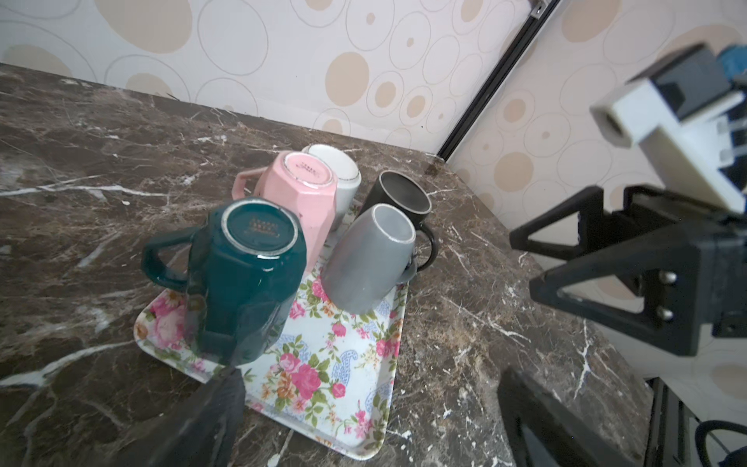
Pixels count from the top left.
Input: Compared with the black mug near <395, 190>, does the green handle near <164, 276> need the focus ring turned more toward infinity?
Output: no
Input: Would it be false to say the green handle is to the left of the white cup near <343, 166> from the camera's view?
Output: no
Input: Would the black mug near <395, 190> have a bigger row number than the green handle in an image array where row 0 is the top?
Output: no
Input: In the camera view, which side of the green handle, right or left, faces toward the gripper?
Output: right
Input: If the camera panned left, would the teal mug near <239, 283>'s distance from the centre of the view grow?
Output: no
Input: Drag the teal mug near <239, 283> horizontally toward the nearest side edge of the frame. Which of its sides is at the back, left or right?
Output: right
